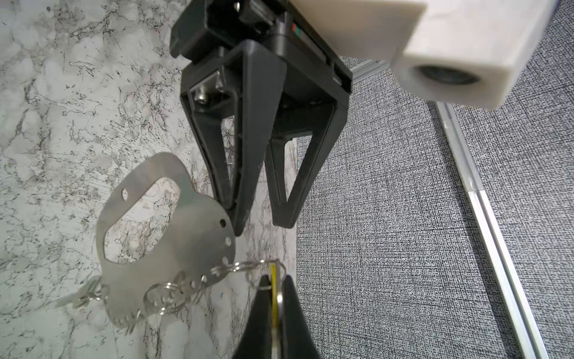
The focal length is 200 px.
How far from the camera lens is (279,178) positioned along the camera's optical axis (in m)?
0.143

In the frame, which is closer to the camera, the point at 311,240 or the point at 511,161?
the point at 511,161

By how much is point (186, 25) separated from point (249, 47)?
1.58 inches

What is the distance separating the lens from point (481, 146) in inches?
19.27

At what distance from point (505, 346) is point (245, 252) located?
0.532 metres

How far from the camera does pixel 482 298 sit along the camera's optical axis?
16.31 inches

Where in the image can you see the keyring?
[186, 229]

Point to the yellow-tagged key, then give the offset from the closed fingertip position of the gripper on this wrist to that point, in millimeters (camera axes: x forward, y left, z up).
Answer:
[273, 289], offset (-13, 1, 6)

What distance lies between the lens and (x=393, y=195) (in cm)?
58.3

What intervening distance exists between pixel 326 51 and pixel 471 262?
57.5 cm

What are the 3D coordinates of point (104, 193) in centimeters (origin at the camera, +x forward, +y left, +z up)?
(28.8, 24.9, -2.9)

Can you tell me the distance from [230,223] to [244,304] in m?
0.422

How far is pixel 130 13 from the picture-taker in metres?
0.374

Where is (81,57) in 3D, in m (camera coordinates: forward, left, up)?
(0.299, 0.294, 0.160)

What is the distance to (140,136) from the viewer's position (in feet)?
1.128

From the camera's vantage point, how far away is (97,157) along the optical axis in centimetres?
28.9

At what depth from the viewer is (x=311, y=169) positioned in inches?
4.86

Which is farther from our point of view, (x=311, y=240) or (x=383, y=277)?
(x=311, y=240)

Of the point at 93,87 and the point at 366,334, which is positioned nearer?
the point at 93,87
